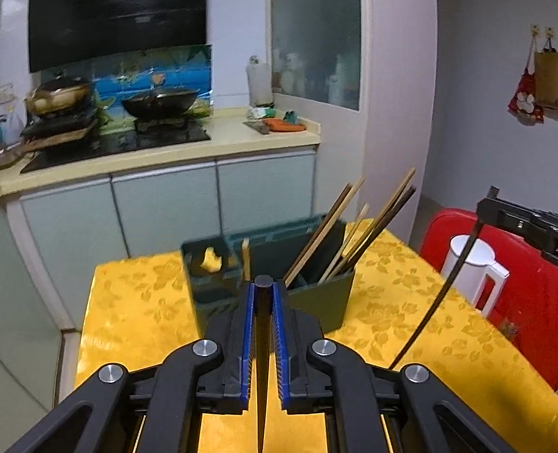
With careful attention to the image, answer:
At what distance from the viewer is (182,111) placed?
109.3 cm

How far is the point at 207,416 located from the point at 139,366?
124 millimetres

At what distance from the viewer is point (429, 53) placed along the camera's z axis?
0.78m

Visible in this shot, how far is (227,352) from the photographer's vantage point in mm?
80

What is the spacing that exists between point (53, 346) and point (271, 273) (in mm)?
1173

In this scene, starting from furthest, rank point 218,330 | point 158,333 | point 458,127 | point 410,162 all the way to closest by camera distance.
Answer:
point 458,127 > point 410,162 > point 158,333 > point 218,330

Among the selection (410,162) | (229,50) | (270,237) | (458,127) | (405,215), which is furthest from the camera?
(458,127)

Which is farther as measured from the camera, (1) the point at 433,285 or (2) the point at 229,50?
(2) the point at 229,50

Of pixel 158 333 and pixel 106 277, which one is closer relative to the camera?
pixel 158 333

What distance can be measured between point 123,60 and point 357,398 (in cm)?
151.9

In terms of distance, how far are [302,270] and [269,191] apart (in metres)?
0.75

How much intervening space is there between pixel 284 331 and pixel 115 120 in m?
1.49

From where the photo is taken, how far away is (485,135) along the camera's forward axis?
1627 mm

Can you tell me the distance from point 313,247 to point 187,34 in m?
1.20

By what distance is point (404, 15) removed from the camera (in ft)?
2.25

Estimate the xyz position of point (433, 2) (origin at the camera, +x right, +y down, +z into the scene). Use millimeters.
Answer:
(537, -742, 693)

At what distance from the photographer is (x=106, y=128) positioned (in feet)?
4.03

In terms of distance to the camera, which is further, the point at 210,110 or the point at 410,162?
the point at 210,110

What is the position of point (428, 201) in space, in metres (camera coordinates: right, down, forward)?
(1.272, -0.203, 2.318)

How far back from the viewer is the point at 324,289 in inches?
14.37

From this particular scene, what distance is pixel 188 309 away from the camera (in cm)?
45.9

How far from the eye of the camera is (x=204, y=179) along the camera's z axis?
991 mm

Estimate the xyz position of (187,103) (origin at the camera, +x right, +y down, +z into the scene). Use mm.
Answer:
(-353, -481, 1062)
